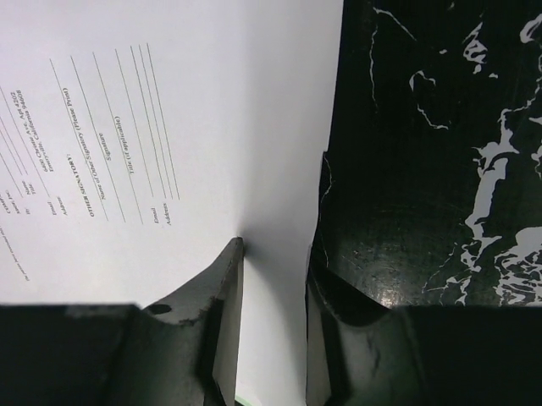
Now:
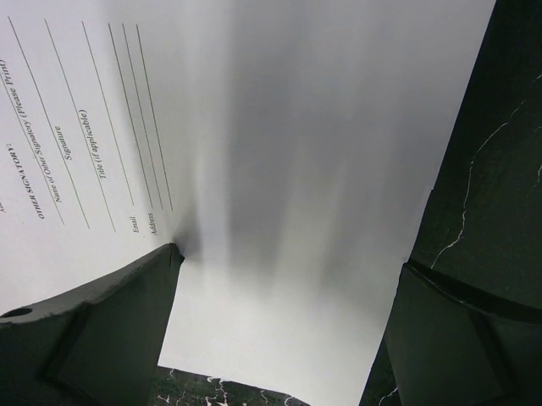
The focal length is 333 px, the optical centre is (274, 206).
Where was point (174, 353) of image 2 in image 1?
hidden
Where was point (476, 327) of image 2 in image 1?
on the gripper
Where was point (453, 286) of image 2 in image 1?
on the gripper
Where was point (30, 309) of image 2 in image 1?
on the gripper
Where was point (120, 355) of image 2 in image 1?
on the gripper
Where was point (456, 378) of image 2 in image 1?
on the gripper
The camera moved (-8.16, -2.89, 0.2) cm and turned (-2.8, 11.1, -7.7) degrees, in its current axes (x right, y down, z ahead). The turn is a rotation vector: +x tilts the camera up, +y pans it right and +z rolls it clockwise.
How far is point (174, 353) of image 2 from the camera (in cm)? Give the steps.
Match in image 1: hidden, so can't triangulate
Depth ~ 20.3 cm
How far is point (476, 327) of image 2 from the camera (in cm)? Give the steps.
Match in image 1: it moves with the camera, so can't triangulate
Depth ~ 6.8 cm
